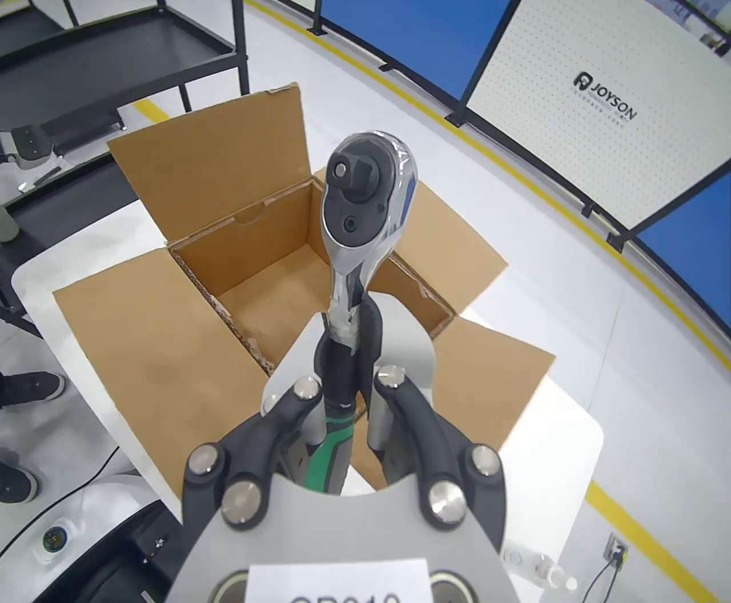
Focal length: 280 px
Comparing how far the ratchet at [366, 200] and the open box at [143, 321] are from the camera, the nearer is the ratchet.
From pixel [449, 212] to the open box at [143, 321] it is 41.6 centimetres.
Between pixel [449, 212] and pixel [489, 121], the more distant from the lens is pixel [489, 121].
Of the two, pixel [640, 490] and pixel [155, 510], the farther is pixel [640, 490].
